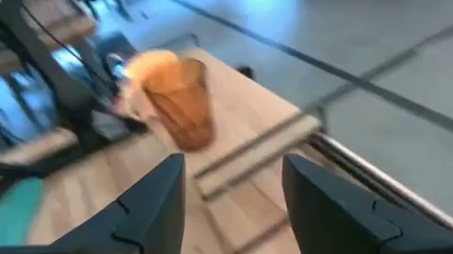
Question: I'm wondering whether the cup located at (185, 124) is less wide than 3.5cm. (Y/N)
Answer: N

